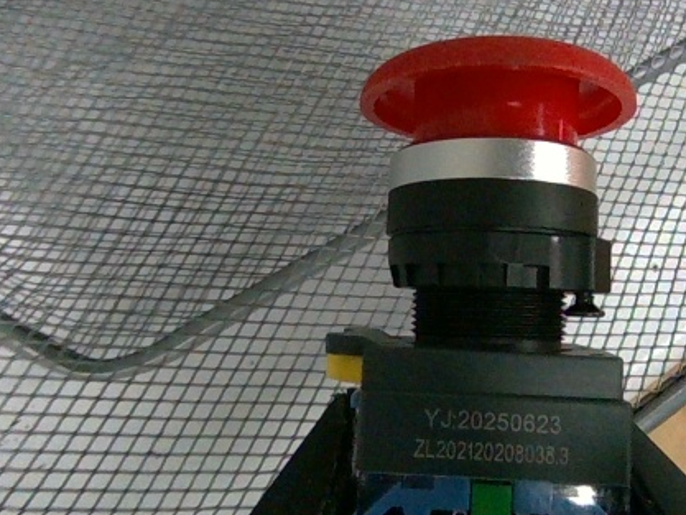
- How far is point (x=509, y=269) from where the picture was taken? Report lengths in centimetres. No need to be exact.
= 8
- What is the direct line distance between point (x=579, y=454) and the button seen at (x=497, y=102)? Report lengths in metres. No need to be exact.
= 0.04
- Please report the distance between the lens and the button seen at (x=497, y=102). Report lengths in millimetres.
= 78
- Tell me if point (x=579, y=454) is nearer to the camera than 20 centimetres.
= Yes
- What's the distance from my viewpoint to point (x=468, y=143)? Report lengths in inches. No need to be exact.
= 3
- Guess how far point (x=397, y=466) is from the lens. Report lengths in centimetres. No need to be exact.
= 7
